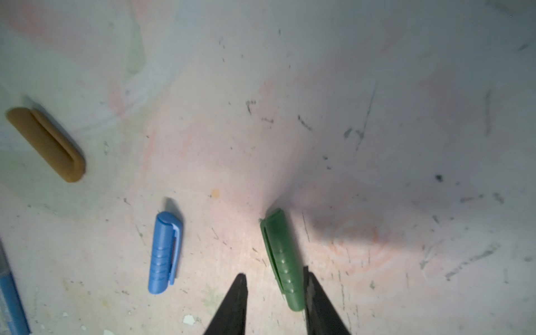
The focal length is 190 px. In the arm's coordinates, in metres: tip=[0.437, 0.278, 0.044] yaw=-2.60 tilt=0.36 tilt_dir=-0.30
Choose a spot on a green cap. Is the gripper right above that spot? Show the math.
Green cap: at (282, 261)
Where the gripper would land: (277, 262)
Offset right in the image ≈ 0.004 m
Offset up in the image ≈ 0.001 m
Image right, in the arm's axes = (cos(yaw), sin(yaw)) = (cos(-2.60), sin(-2.60)) = (-0.857, -0.516)
Image up, in the arm's axes = (-sin(yaw), cos(yaw)) = (0.516, -0.857)
Move = offset right × image right + offset up × image up = 0.004 × (-0.857, -0.516) + 0.001 × (0.516, -0.857) = (-0.003, -0.003) m
Goal = tip + move = (0.437, 0.278) + (-0.003, -0.003) = (0.434, 0.275) m
Distance to move = √((-0.003)² + (-0.003)²) = 0.004 m
Lined up (within 0.02 m)? 0.004 < 0.02, so yes
